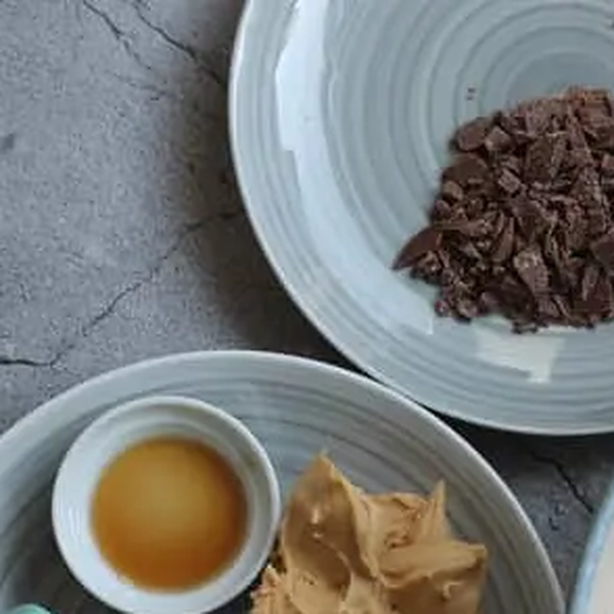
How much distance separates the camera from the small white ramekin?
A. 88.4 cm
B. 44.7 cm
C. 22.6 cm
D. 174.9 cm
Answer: A
